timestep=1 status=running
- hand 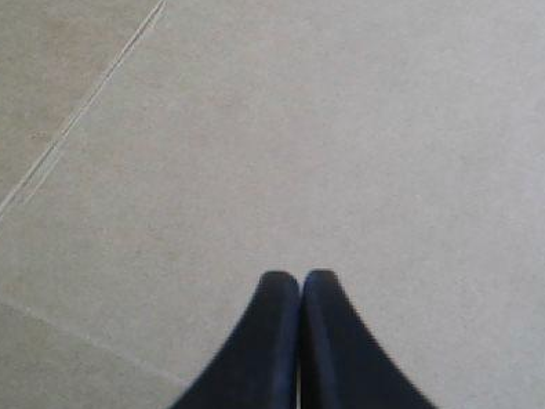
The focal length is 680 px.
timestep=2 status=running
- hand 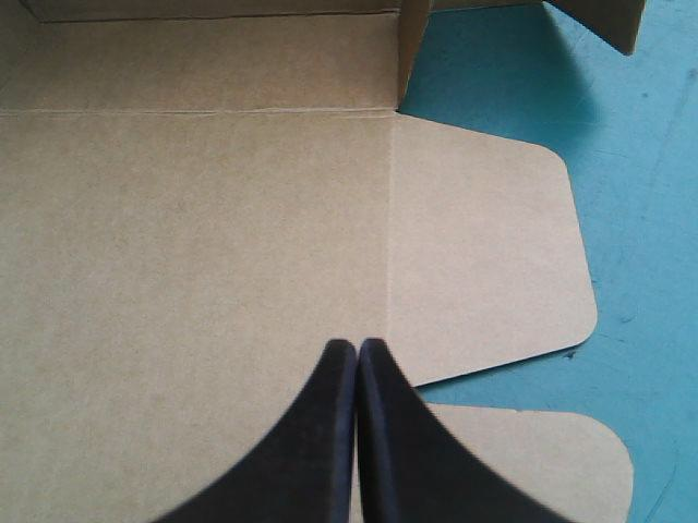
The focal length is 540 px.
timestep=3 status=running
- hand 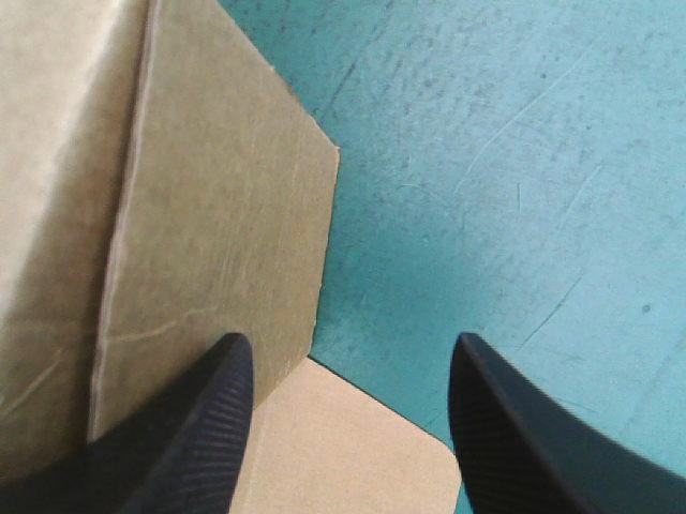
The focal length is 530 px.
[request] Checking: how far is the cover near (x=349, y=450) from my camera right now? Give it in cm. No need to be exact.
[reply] 26
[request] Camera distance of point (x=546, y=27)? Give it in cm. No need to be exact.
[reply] 24
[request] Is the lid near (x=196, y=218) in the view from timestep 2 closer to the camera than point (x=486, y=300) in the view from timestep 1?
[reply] No
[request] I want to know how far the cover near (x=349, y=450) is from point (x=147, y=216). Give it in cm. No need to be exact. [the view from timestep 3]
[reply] 21
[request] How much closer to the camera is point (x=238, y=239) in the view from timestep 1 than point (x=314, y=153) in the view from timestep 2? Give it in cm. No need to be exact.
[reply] 5
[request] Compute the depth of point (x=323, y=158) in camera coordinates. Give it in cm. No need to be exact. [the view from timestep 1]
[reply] 29
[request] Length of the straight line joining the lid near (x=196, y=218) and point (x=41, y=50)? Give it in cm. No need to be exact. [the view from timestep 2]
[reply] 20
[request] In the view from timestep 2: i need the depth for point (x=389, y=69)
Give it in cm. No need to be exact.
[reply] 36
